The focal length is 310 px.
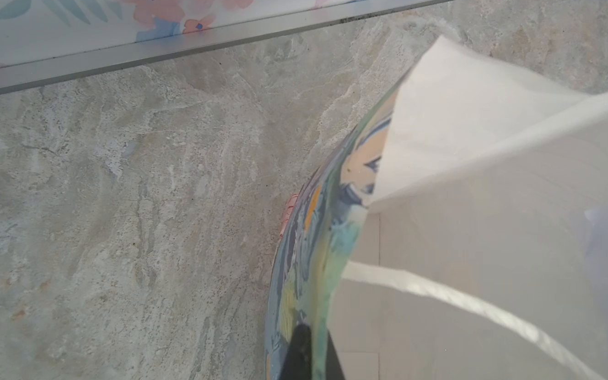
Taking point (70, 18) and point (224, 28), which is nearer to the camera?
point (70, 18)

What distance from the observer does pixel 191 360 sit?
0.992 feet

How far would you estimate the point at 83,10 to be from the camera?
30.4cm

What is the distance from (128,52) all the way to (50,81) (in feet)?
0.262

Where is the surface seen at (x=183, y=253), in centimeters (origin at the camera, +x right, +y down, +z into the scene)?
(-11.9, 5.8, 31.8)

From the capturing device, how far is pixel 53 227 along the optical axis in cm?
30.0

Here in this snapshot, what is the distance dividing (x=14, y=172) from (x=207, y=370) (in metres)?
0.254

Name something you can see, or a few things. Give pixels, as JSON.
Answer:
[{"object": "satiny white handle", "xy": [476, 302]}]

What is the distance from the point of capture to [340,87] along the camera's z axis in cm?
38.7

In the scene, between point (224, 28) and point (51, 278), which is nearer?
point (51, 278)

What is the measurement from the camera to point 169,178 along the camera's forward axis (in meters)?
0.328

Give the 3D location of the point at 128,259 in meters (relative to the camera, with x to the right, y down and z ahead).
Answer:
(-0.168, 0.061, 0.307)

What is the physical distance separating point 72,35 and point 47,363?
295mm

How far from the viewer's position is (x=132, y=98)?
1.099 ft

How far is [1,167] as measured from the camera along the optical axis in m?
0.301

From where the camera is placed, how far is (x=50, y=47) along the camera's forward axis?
0.328 meters

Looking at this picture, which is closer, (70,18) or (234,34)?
(70,18)

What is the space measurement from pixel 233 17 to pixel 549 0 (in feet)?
1.773
